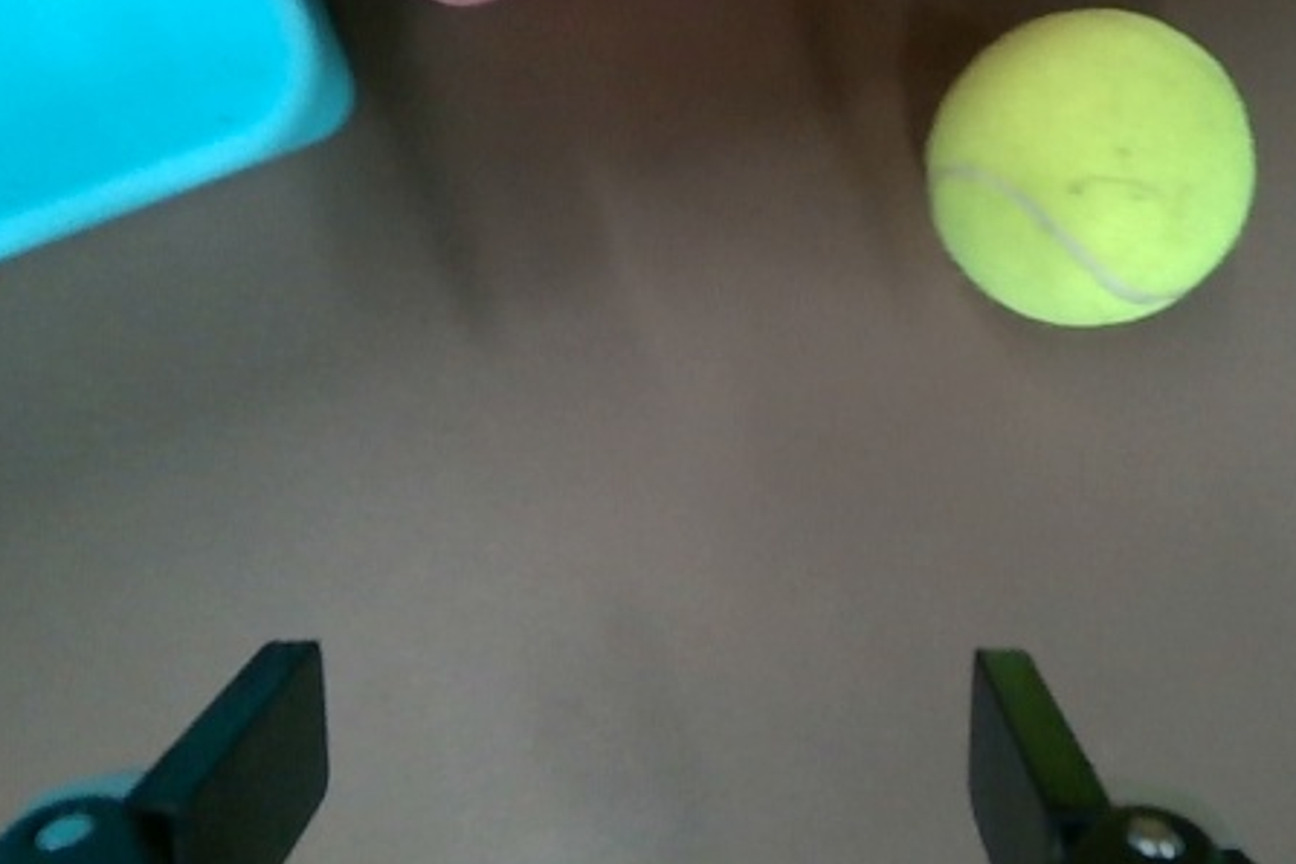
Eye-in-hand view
[request] Of the two upright gridlines in a rule-of-thirds overlay, which one, left or right, is more distant from the tennis ball?
[reply] left
[request] If the picture stays fixed, which way must the frame move to put the tennis ball in the centre, right or left?
[reply] right
